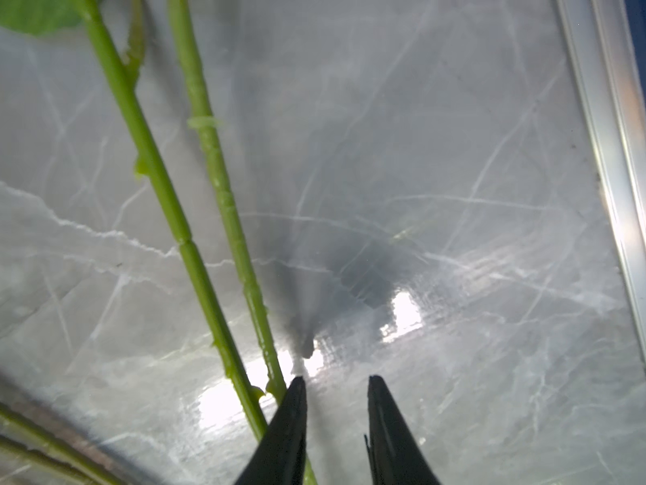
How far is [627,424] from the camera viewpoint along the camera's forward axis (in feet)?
0.376

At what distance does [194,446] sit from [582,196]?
178mm

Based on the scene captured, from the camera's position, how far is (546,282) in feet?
0.321

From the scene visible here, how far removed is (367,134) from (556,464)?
162 millimetres

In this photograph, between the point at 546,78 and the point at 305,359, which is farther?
the point at 305,359

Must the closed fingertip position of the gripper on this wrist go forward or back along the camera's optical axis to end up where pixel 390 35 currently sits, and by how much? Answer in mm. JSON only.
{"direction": "back", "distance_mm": 17}

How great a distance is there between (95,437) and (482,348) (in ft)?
0.537

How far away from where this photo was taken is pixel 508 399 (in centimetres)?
11.2

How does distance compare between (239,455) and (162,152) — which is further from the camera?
(239,455)

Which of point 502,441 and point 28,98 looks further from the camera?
point 502,441

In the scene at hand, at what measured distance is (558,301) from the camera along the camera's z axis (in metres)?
0.100

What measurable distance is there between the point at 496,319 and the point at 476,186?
5.0 centimetres

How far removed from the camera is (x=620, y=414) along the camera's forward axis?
0.372ft

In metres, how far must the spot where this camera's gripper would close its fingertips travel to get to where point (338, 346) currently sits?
0.015

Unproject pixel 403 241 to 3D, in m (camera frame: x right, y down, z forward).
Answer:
(0.029, -0.001, 0.095)

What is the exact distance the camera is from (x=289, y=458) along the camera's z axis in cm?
6.8

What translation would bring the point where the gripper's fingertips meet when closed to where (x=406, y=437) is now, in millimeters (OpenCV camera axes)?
(16, -3, -29)

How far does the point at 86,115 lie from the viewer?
88 millimetres

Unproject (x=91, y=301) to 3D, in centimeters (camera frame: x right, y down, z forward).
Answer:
(-8.4, 2.0, 10.5)

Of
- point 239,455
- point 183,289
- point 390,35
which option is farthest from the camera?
point 239,455

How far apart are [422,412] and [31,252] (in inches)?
6.22

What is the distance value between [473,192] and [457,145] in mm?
16

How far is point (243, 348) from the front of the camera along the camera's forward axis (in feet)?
0.357

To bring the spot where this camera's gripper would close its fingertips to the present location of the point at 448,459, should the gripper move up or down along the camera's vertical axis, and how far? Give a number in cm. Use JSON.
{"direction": "down", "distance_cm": 4.3}

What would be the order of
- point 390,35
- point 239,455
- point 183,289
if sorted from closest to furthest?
point 390,35
point 183,289
point 239,455

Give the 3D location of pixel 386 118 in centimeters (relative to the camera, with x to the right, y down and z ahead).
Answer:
(2.0, -3.7, 8.4)

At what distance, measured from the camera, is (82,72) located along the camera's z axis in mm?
84
